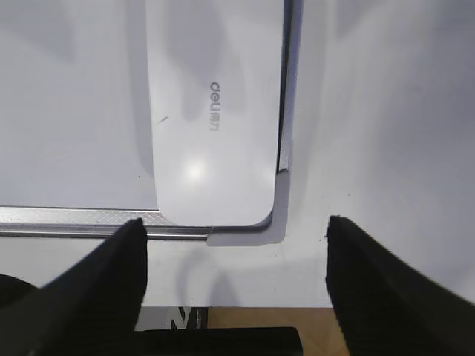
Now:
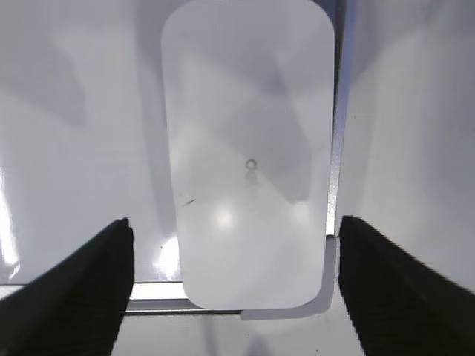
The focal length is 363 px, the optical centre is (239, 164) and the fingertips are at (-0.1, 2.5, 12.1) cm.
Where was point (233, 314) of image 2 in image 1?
[200, 240]
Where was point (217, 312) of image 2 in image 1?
[185, 238]
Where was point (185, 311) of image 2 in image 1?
[158, 236]
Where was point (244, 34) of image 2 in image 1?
out of view
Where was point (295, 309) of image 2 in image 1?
[254, 234]
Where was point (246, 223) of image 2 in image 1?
[210, 141]
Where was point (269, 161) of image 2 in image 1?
[230, 85]
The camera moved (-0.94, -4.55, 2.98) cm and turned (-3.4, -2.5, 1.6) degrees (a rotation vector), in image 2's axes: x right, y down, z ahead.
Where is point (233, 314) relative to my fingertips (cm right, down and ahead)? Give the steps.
Match in image 1: (200, 240)
Lens distortion: small
With the camera's turn undone = (200, 240) rotated by (3.4, 2.5, -1.6) degrees = (218, 218)
Disparity in y = 218 - 314 = -96 px
Pixels from centre = 218 - 164 = 54 px
Depth = (focal length * move down - pixels from centre * move ahead) / disparity = (363 * (-4.55) - 54 * 2.98) / (-96) = (-1651.65 - 160.92) / (-96) = -1812.57 / (-96) = 18.9 cm
Right of the camera = (x - centre x) * depth / focal length = (233 - 239) * 18.9 / 363 = -0.3 cm
Down from the camera = (y - centre y) * depth / focal length = (314 - 164) * 18.9 / 363 = 7.8 cm
From the fingertips = (right, down, depth) - fingertips = (-0.3, 7.8, 18.9) - (-0.1, 2.5, 12.1) = (-0.2, 5.3, 6.8) cm
Between the fingers? no
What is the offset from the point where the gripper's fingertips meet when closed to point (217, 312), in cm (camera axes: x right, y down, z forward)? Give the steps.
Match in image 1: (185, 238)
Lens distortion: small
With the camera's turn undone = (185, 238) rotated by (3.4, 2.5, -1.6) degrees = (203, 217)
Disparity in y = 217 - 312 = -95 px
Pixels from centre = 217 - 164 = 53 px
Depth = (focal length * move down - pixels from centre * move ahead) / disparity = (363 * (-4.55) - 53 * 2.98) / (-95) = (-1651.65 - 157.94) / (-95) = -1809.59 / (-95) = 19.0 cm
Right of the camera = (x - centre x) * depth / focal length = (217 - 239) * 19.0 / 363 = -1.2 cm
Down from the camera = (y - centre y) * depth / focal length = (312 - 164) * 19.0 / 363 = 7.7 cm
From the fingertips = (right, down, depth) - fingertips = (-1.2, 7.7, 19.0) - (-0.1, 2.5, 12.1) = (-1.1, 5.2, 6.9) cm
Between the fingers? no
